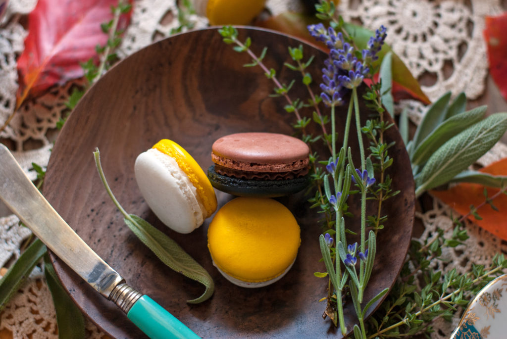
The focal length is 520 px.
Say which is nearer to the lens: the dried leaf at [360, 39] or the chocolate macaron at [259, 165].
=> The chocolate macaron.
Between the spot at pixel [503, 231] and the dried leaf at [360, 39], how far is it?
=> 5 inches.
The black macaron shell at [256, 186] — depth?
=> 9 inches.
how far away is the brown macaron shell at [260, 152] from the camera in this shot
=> 9 inches.
